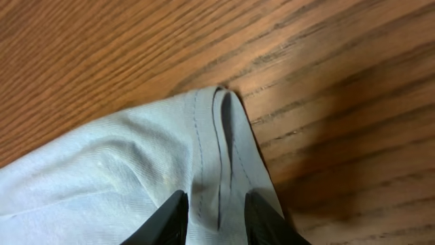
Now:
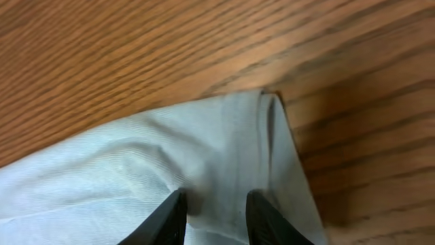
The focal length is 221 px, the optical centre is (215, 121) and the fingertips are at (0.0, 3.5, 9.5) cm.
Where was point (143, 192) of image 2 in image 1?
[121, 186]
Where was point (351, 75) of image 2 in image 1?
[300, 68]
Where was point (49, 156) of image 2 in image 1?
[40, 156]
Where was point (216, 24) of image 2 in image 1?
[179, 25]
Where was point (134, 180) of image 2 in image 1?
[113, 174]
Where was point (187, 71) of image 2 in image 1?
[155, 70]
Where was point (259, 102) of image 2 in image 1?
[214, 98]
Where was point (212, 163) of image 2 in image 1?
[179, 157]
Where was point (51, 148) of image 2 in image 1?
[43, 148]
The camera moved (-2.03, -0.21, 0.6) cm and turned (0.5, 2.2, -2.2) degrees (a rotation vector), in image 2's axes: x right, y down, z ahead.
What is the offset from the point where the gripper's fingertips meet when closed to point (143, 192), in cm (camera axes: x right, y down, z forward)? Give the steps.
In image 1: (121, 186)
Lens distortion: small
Corrected for the turn = (121, 186) rotated by (-0.5, -2.2, 2.2) degrees = (108, 185)
Disparity in x = 108 - 143 = -35 px
Pixels from centre = 108 - 215 = -107 px
Depth = (focal length · move right - pixels from centre · move ahead) / disparity = (221 · (-2.03) - (-107) · 0.6) / (-35) = (-448.63 - (-64.2)) / (-35) = -384.43 / (-35) = 11.0 cm
Right of the camera = (x - centre x) · depth / focal length = (143 - 215) · 11.0 / 221 = -3.6 cm
Down from the camera = (y - centre y) · depth / focal length = (192 - 121) · 11.0 / 221 = 3.5 cm
Offset = (right, down, depth) - fingertips = (-3.6, 3.5, 11.0) - (0.0, 3.5, 9.5) = (-3.6, 0.0, 1.5) cm
Would closing now pinch that exact spot? maybe
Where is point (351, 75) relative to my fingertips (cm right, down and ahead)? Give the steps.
In image 1: (300, 68)
Lens distortion: small
Corrected for the turn = (300, 68) rotated by (-0.5, -2.2, 2.2) degrees = (292, 74)
Disparity in x = 292 - 351 = -59 px
Pixels from centre = 292 - 215 = 77 px
Depth = (focal length · move right - pixels from centre · move ahead) / disparity = (221 · (-2.03) - 77 · 0.6) / (-59) = (-448.63 - 46.2) / (-59) = -494.83 / (-59) = 8.4 cm
Right of the camera = (x - centre x) · depth / focal length = (351 - 215) · 8.4 / 221 = 5.2 cm
Down from the camera = (y - centre y) · depth / focal length = (75 - 121) · 8.4 / 221 = -1.7 cm
Offset = (right, down, depth) - fingertips = (5.2, -1.7, 8.4) - (0.0, 3.5, 9.5) = (5.2, -5.2, -1.1) cm
Would closing now pinch that exact spot? no
